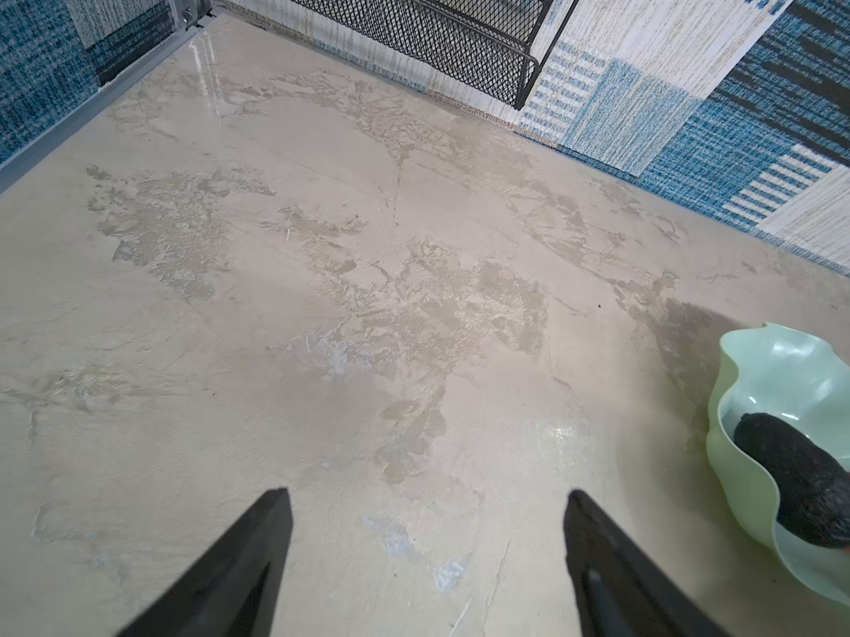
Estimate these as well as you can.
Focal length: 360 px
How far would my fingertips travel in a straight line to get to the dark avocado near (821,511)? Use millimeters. 339
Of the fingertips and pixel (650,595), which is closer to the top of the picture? The fingertips
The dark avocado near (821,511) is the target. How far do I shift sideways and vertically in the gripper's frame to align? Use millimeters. 286 to the right and 149 down
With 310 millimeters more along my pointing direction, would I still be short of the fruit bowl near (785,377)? No
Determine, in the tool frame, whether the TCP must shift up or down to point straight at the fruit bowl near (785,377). down
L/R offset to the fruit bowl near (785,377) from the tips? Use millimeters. 346 to the right
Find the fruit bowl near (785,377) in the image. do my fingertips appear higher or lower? Lower
